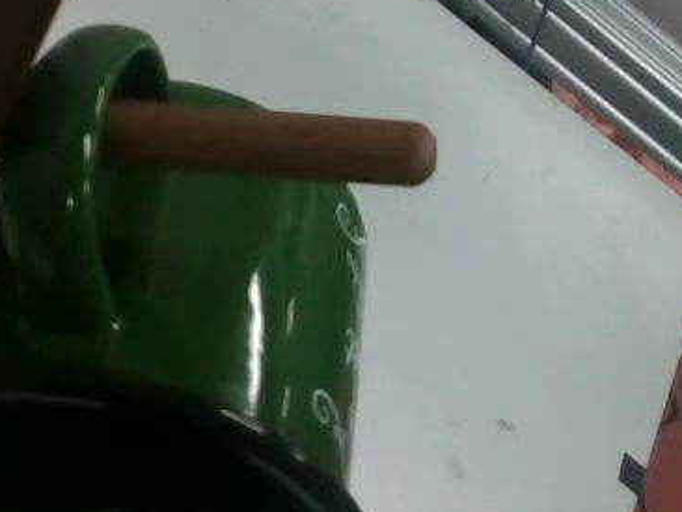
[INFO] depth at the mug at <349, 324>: 205 millimeters
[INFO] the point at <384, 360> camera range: 539 millimeters
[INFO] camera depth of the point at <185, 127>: 158 millimeters
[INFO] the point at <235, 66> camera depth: 585 millimeters
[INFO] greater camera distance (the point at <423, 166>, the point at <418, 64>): the point at <418, 64>
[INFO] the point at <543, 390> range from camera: 578 millimeters
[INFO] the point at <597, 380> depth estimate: 600 millimeters
